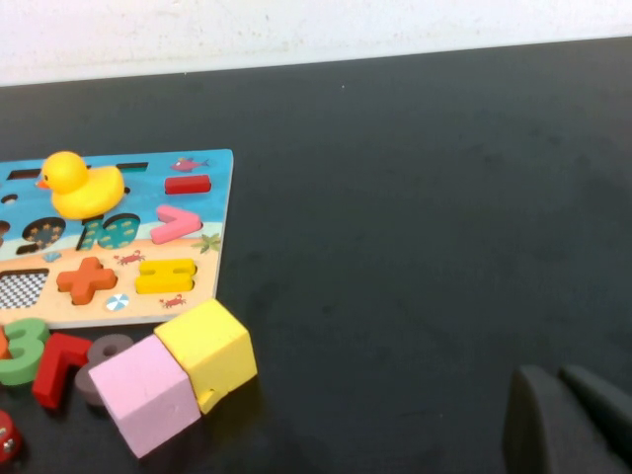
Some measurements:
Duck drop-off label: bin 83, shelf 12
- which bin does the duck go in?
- Bin 83
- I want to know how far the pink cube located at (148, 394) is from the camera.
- Maybe 10.7 in.
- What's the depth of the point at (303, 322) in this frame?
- 13.7 in, roughly.
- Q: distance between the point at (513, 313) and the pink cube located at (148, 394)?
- It's about 8.2 in.
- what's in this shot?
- A dark tabletop with a colorful puzzle board, a toy duck, some number-like pieces and a couple of cubes on the left, with part of a gripper at the lower right.
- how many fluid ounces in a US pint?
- 16 fl oz
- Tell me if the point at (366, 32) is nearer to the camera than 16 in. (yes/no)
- No.
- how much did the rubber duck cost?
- Can't tell from a photo.
